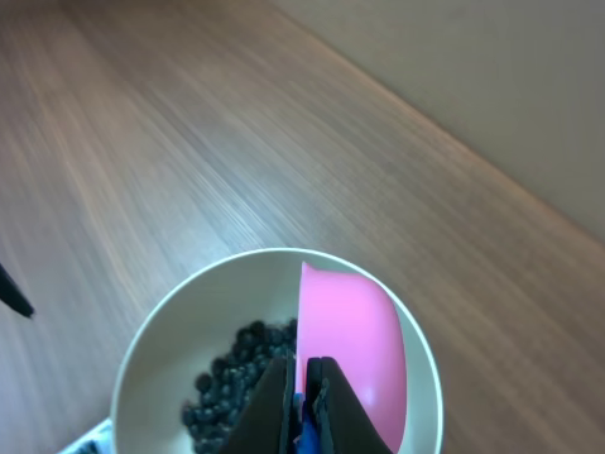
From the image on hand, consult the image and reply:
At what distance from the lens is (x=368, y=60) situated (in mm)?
521

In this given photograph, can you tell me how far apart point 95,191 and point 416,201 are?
13.10 inches

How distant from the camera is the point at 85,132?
1.602ft

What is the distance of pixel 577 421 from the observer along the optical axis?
0.284m

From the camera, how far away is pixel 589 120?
1.081 feet

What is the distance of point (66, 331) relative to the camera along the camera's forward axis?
341mm

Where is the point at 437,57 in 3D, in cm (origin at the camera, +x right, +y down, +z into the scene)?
(14.2, -17.8, 42.7)

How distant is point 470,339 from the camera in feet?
1.055

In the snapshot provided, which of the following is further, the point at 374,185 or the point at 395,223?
the point at 374,185

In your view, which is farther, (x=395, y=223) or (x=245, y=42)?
(x=245, y=42)

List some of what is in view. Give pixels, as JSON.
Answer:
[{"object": "scoop", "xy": [350, 340]}]

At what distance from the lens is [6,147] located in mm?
479

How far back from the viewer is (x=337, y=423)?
6.3 cm

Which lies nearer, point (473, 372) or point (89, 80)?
point (473, 372)

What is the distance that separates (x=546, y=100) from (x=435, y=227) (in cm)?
14.4

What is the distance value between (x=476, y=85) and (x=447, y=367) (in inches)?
10.69

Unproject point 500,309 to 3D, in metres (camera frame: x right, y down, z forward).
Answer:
(0.164, 0.068, 0.335)

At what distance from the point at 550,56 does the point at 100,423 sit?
0.452m
